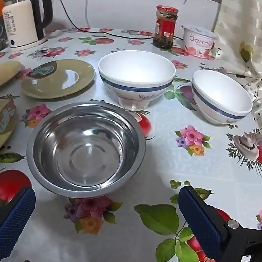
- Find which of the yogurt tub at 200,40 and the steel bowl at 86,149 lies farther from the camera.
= yogurt tub
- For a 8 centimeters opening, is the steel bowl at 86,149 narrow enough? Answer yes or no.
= no
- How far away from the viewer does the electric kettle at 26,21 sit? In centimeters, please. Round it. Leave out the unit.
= 43
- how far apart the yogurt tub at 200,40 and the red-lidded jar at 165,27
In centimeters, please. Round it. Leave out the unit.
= 11
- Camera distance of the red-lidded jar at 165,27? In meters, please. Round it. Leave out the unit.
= 0.40
